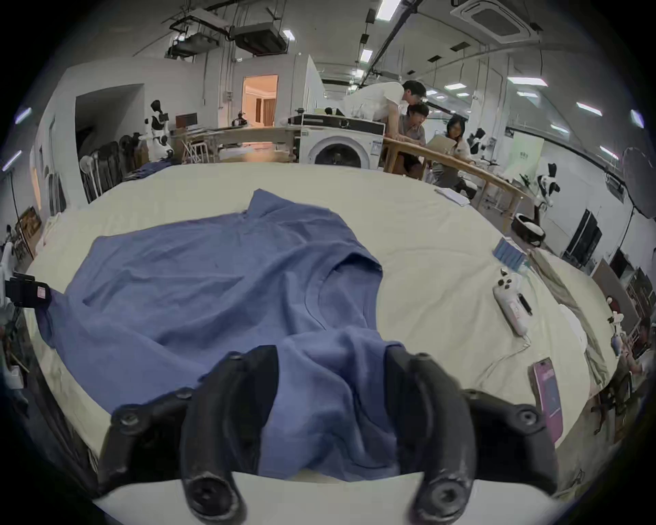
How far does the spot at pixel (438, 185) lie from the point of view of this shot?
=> 75.5 inches
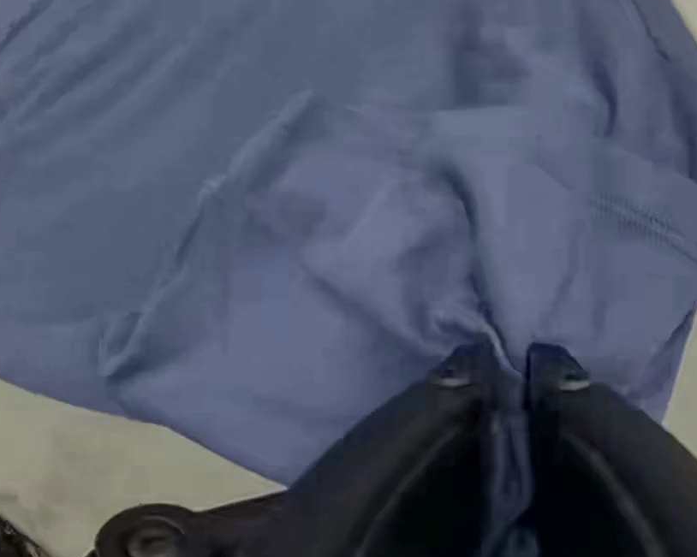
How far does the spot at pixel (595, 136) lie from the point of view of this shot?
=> 5.2 inches
